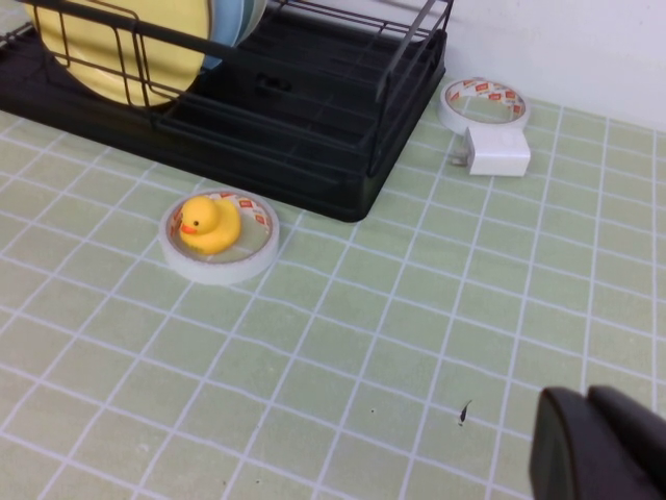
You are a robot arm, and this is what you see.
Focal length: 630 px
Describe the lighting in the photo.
Bright and fairly even

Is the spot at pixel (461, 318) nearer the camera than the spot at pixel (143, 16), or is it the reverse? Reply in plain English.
Of the spot at pixel (461, 318) and the spot at pixel (143, 16), the shallower in depth is the spot at pixel (461, 318).

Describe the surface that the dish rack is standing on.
Pale green tiles with light grid lines

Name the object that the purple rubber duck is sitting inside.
The rubber duck is yellow, not purple, and it is sitting inside a roll of tape.

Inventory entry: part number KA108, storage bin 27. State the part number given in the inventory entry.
The part number in the entry is KA108.

